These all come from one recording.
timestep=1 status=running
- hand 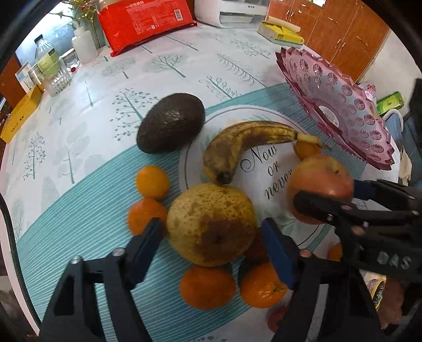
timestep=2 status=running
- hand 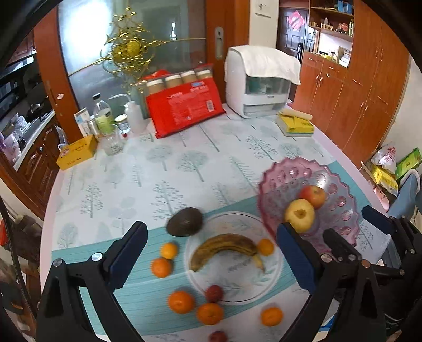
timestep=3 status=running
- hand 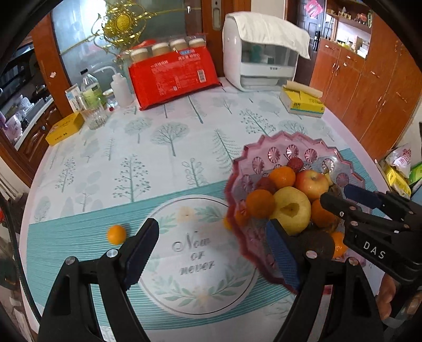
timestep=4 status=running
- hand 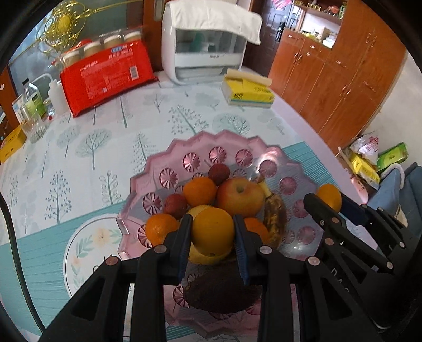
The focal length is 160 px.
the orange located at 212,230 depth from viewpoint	95mm
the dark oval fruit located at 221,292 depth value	123mm
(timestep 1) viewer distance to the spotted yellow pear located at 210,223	99mm
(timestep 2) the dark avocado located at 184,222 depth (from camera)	298mm
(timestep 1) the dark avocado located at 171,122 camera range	146mm
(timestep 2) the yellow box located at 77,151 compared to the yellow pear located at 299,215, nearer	The yellow pear
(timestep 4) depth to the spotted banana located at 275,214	202mm
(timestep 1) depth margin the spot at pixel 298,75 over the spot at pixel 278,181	49mm
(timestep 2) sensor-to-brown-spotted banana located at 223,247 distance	285mm
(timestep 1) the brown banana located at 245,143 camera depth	153mm
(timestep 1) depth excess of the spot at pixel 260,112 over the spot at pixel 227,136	73mm
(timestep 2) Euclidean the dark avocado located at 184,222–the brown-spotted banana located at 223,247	88mm
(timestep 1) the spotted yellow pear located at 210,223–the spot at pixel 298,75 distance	307mm
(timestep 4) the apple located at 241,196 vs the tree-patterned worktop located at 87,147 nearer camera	The apple
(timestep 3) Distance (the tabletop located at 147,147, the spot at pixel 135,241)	314mm
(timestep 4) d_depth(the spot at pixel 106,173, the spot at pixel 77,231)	65mm
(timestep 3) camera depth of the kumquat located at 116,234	216mm
